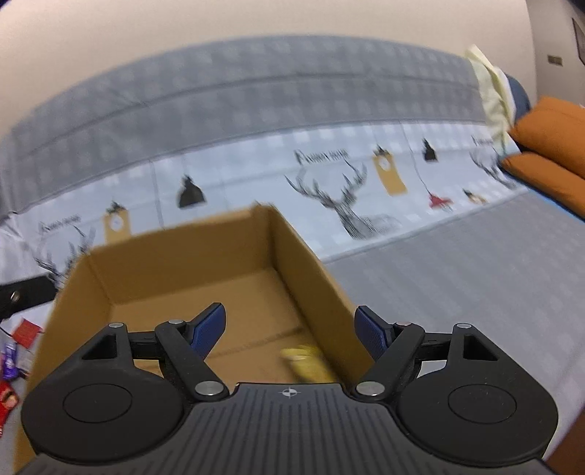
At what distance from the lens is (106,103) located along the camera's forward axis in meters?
0.461

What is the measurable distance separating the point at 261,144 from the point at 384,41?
0.482 meters

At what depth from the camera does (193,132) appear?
1.743ft

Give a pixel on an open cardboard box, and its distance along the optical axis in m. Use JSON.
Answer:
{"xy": [175, 263], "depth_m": 0.364}

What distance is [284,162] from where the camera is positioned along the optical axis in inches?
22.94

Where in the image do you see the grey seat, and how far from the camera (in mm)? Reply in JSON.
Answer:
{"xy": [475, 273], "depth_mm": 397}

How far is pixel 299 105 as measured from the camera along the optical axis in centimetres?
57.6

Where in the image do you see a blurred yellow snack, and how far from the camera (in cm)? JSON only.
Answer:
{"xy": [306, 362], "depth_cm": 27.7}

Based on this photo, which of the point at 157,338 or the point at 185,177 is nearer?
the point at 157,338

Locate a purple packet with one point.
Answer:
(8, 360)

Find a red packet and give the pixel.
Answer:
(25, 330)

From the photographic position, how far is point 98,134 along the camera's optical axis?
0.472 m

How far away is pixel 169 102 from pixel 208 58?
13.7cm

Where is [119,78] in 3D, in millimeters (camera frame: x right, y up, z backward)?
(-403, 392, -458)

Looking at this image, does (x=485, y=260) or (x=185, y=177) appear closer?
(x=485, y=260)

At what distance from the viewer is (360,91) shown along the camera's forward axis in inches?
23.65

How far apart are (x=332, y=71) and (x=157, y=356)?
27.34 inches

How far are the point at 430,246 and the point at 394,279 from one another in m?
0.126

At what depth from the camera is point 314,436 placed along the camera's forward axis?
1.68 inches

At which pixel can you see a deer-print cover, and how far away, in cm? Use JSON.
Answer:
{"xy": [347, 204], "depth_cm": 59.4}

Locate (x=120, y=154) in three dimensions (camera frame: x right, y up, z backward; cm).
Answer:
(-37.7, 20.2, -49.8)

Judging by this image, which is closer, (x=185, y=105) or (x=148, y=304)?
(x=148, y=304)

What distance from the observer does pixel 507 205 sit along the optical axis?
1.868 ft
